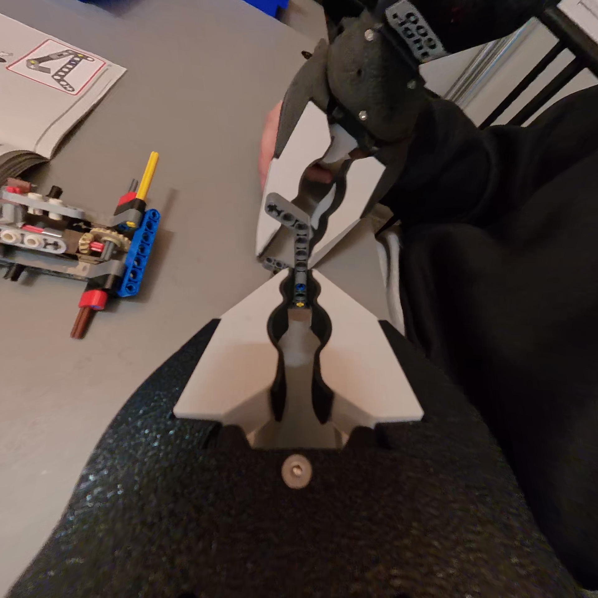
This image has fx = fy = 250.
Which is closer: the bent grey lift-arm beam at (292, 226), point (418, 101)?
Answer:
bent grey lift-arm beam at (292, 226)
is point (247, 546) more distant from the lens than the dark sleeve at (485, 258)
(yes/no)
Answer:
no
need distance the dark sleeve at (485, 258) to the grey table at (200, 129)
Report lengths in inches. Just the number.
Answer:
11.5
Depth to the grey table at (200, 129), please. Report lengths in inches. Just the number.
Answer:
9.2
From where this photo was taken, how far away is point (336, 188)? Report lengths in inches. Just the number.
Answer:
7.5
Point (505, 73) and point (202, 176): which one is nearer to the camera?
Answer:
point (202, 176)
How far is point (116, 200) from me, looking through this camera? Report lengths in inches. Just the number.
Answer:
6.7
Quick one: depth of point (64, 218)? Report lengths in inches. Just the number.
Answer:
5.5
